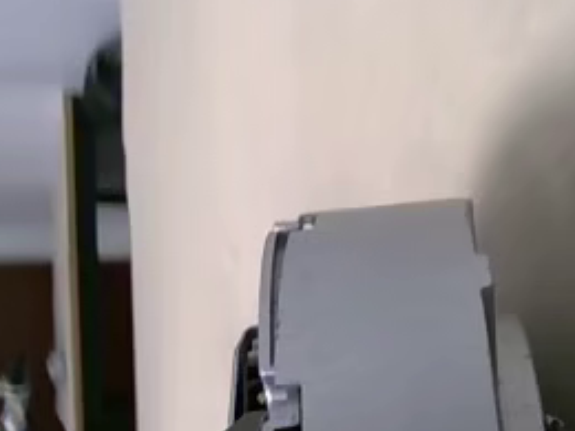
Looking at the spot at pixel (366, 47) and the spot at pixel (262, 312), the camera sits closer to the spot at pixel (262, 312).
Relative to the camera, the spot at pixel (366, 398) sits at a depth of 8.3 cm.
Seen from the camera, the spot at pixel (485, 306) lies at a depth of 9.0 cm.
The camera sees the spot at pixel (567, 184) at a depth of 13.3 cm.
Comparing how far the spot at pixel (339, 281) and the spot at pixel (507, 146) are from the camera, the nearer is the spot at pixel (339, 281).
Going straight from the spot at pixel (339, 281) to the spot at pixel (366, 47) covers 14.1 cm.
